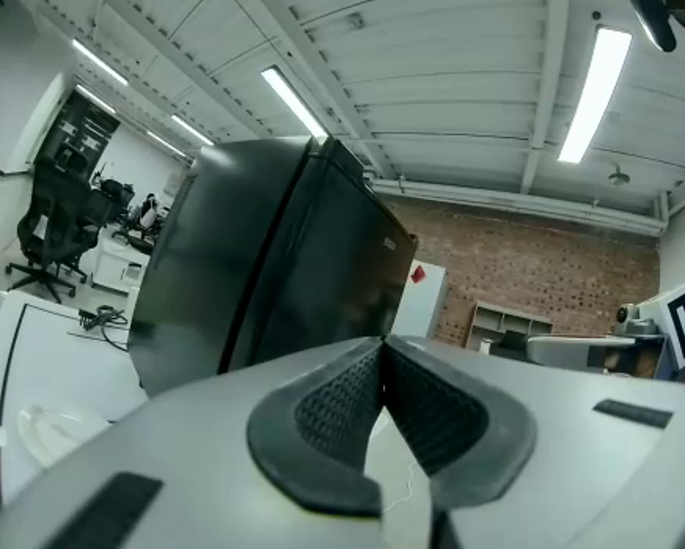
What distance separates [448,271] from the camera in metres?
2.824

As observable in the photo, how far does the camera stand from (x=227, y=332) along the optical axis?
266 millimetres

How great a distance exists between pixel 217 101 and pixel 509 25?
3670mm

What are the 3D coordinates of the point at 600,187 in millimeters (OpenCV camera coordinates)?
(2948, -840, 1648)

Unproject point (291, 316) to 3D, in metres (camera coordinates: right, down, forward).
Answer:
(-0.059, 0.049, 0.280)

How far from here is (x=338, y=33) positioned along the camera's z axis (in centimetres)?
136.2

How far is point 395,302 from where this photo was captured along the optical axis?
0.550 meters

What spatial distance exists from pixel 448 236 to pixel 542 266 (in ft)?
4.191

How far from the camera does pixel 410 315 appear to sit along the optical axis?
2.408m

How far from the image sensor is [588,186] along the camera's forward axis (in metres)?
1.737

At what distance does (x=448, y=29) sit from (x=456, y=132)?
118.5 centimetres

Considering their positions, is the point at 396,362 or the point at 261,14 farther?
the point at 261,14

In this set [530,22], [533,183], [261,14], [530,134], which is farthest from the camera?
[533,183]

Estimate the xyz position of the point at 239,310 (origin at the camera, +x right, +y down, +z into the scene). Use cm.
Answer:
(-11.3, 4.2, 26.2)

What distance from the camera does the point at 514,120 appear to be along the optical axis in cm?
151.8

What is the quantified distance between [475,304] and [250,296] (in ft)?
9.442

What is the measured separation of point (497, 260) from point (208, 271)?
10.143ft

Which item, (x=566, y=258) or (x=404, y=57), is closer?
(x=404, y=57)

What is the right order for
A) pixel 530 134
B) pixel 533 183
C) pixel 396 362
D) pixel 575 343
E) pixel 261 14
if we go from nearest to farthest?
pixel 396 362 → pixel 575 343 → pixel 261 14 → pixel 530 134 → pixel 533 183

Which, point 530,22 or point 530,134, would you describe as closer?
point 530,22

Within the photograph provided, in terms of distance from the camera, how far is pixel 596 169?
1.461m

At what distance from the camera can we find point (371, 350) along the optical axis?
0.341ft

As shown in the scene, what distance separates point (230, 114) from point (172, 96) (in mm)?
1364
